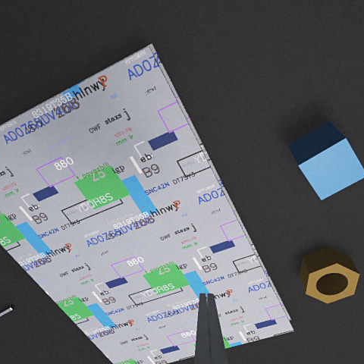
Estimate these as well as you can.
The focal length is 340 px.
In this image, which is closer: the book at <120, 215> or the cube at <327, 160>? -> The cube sits closer.
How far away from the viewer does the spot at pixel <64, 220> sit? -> 21.9 cm from the camera.
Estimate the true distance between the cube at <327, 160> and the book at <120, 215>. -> It comes to 12.5 cm.
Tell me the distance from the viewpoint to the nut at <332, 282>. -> Somewhere near 23.7 cm.
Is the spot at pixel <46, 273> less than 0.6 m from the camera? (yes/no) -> Yes
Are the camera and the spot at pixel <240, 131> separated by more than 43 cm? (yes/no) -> No
